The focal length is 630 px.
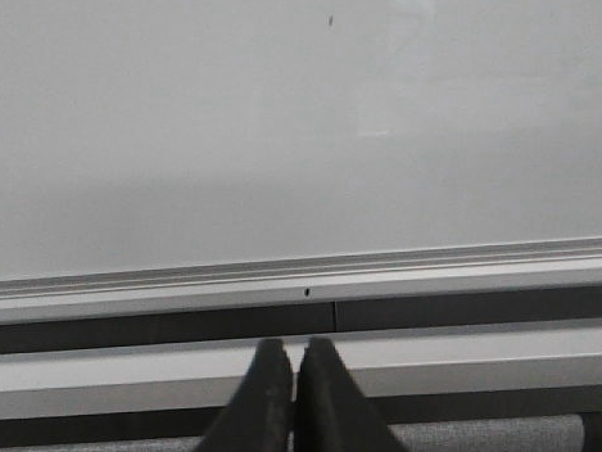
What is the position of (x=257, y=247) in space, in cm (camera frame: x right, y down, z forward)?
(-1.8, 0.9, 26.2)

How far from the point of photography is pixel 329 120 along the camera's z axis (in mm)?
224

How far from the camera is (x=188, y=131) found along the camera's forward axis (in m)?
0.230

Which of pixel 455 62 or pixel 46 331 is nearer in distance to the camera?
pixel 455 62

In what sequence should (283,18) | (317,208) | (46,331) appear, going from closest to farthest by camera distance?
(283,18)
(317,208)
(46,331)

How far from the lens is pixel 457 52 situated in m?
0.206

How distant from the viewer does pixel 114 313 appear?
0.289m

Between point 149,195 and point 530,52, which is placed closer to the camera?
point 530,52

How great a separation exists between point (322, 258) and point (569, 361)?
11.7cm

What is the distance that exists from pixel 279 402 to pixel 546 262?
19.9 centimetres

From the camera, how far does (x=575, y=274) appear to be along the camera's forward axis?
251 mm

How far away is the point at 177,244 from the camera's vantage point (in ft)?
0.866

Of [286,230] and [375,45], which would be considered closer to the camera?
[375,45]

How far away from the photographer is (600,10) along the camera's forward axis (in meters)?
0.196

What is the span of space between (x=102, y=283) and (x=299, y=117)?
0.124 meters

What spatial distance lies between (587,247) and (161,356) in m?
0.190

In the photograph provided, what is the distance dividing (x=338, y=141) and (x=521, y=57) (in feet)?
0.220

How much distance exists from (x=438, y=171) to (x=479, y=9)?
2.37 inches

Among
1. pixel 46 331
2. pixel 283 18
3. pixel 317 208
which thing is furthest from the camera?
pixel 46 331

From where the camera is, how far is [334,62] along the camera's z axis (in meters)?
0.211

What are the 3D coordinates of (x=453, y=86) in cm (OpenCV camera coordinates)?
(5.2, -4.7, 21.3)

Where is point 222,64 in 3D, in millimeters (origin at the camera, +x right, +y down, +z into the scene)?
(-27, -55, 214)

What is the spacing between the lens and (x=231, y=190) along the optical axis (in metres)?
0.245
